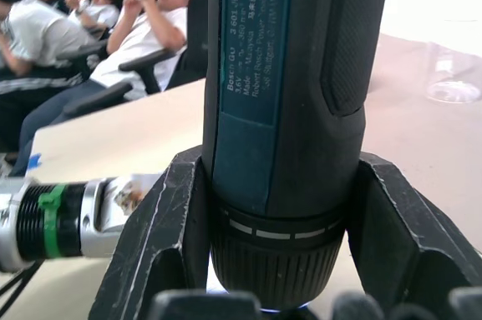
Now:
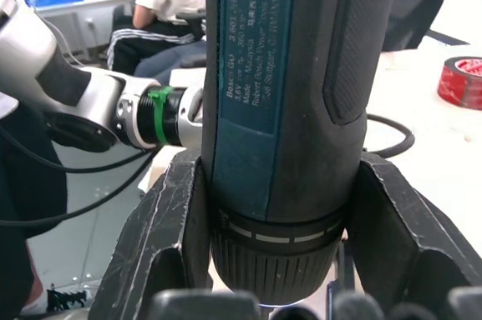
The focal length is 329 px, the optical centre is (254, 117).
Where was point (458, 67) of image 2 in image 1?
hidden
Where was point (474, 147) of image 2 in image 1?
hidden
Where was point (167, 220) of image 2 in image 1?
on the gripper
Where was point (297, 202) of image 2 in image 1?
on the gripper
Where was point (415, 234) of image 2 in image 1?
on the gripper
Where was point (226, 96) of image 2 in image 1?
moved
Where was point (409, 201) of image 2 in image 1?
on the gripper
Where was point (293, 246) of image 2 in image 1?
on the gripper
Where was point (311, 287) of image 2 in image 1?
on the gripper
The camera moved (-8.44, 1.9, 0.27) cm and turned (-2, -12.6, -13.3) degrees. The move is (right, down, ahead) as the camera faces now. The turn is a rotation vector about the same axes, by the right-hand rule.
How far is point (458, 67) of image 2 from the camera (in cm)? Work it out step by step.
Same point in image 1: hidden, so can't triangulate
Depth ≈ 51.0 cm
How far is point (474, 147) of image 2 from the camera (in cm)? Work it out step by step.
Same point in image 1: hidden, so can't triangulate
Depth ≈ 39.6 cm
